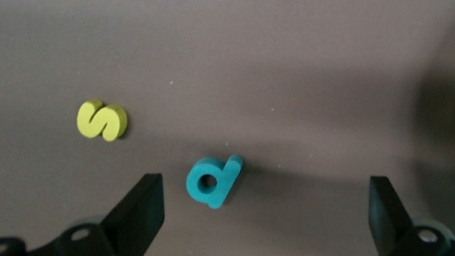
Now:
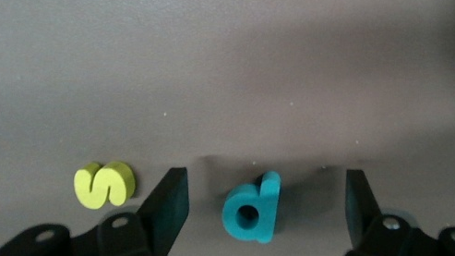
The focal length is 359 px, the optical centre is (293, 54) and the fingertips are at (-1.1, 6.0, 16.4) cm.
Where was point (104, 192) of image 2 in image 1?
[101, 126]
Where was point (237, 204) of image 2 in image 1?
[202, 172]
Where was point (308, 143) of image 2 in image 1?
[274, 142]
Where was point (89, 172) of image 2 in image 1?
[93, 106]
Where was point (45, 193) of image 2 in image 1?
[50, 111]
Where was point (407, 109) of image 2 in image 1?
[356, 143]
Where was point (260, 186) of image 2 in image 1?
[225, 163]
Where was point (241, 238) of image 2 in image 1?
[196, 199]
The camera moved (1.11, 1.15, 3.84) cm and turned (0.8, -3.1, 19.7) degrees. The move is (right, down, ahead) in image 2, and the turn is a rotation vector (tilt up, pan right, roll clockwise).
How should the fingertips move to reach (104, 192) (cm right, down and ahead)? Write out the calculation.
Same point in image 1: (101, 126)
Lens distortion: small
With the camera's turn undone = (101, 126) rotated by (-0.8, 3.1, -19.7) degrees = (159, 185)
Disparity in x = 159 - 104 = 55 px
Pixels from centre = 159 - 293 = -134 px
Depth = (focal length * move right - pixels from centre * move ahead) / disparity = (359 * 1.11 - (-134) * 3.84) / 55 = (398.49 - (-514.56)) / 55 = 913.05 / 55 = 16.6 cm
Right of the camera = (x - centre x) * depth / focal length = (104 - 293) * 16.6 / 359 = -8.7 cm
Down from the camera = (y - centre y) * depth / focal length = (192 - 54) * 16.6 / 359 = 6.4 cm
Offset = (right, down, depth) - fingertips = (-8.7, 6.4, 16.6) - (-1.1, 6.0, 16.4) = (-7.6, 0.4, 0.2) cm
Between the fingers? no
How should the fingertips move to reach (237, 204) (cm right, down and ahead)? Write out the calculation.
Same point in image 1: (202, 172)
Lens distortion: small
With the camera's turn undone = (202, 172) rotated by (-0.8, 3.1, -19.7) degrees = (267, 197)
Disparity in x = 267 - 237 = 30 px
Pixels from centre = 267 - 293 = -26 px
Depth = (focal length * move right - pixels from centre * move ahead) / disparity = (359 * 1.11 - (-26) * 3.84) / 30 = (398.49 - (-99.84)) / 30 = 498.33 / 30 = 16.6 cm
Right of the camera = (x - centre x) * depth / focal length = (237 - 293) * 16.6 / 359 = -2.6 cm
Down from the camera = (y - centre y) * depth / focal length = (204 - 54) * 16.6 / 359 = 6.9 cm
Offset = (right, down, depth) - fingertips = (-2.6, 6.9, 16.6) - (-1.1, 6.0, 16.4) = (-1.5, 0.9, 0.2) cm
Between the fingers? maybe
